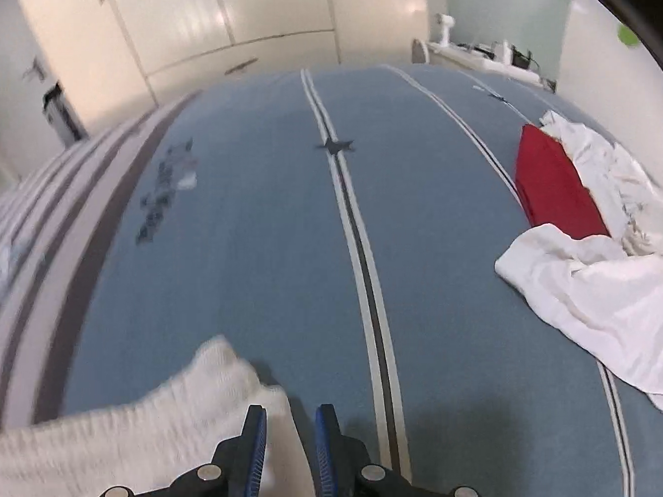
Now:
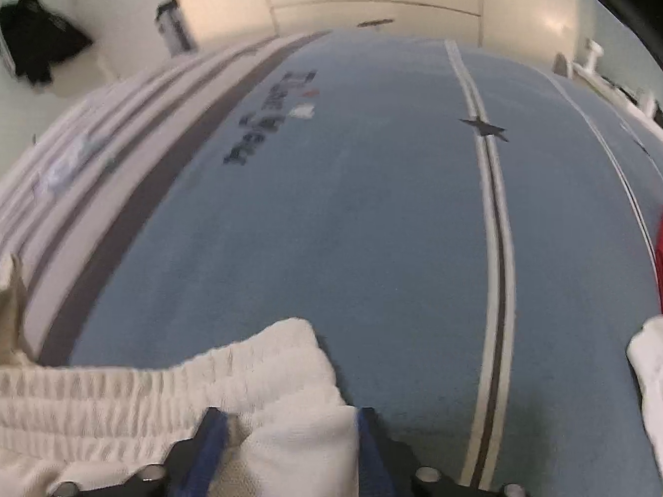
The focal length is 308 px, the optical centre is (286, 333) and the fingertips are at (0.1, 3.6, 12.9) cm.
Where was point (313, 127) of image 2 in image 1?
[199, 192]
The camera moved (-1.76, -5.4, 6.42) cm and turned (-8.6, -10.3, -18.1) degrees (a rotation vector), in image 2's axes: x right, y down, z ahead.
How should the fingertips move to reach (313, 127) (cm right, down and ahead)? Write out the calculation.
Same point in image 1: (199, 192)
Lens distortion: too large to triangulate
Depth ≈ 19.4 cm
Right of the camera ≈ 2.0 cm
Down from the camera ≈ -15.6 cm
Offset = (right, down, depth) − fingertips = (2.0, -15.6, 19.4) − (0.1, 3.6, 12.9) = (1.9, -19.2, 6.5) cm
Between the fingers? no
